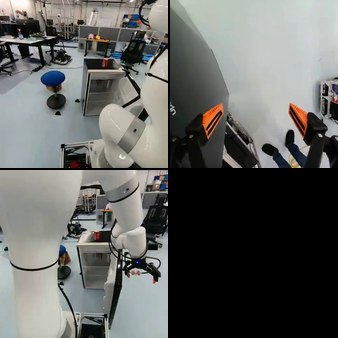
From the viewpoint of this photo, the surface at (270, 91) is 99.7cm away.
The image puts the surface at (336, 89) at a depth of 95.0cm.
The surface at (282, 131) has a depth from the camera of 113.6cm.
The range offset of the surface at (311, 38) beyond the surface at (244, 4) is 23.6cm.
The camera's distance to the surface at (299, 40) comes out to 99.6cm.
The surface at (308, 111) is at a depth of 120.9cm.
